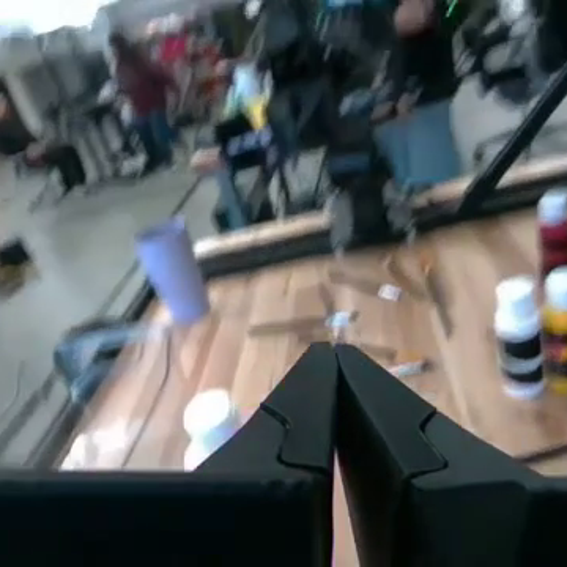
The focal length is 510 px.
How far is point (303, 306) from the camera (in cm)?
66.7
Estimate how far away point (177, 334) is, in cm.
70.0
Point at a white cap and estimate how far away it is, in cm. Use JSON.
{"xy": [566, 277], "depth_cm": 38.5}
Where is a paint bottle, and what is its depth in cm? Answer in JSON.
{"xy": [517, 314], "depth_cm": 39.1}
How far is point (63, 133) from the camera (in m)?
4.914
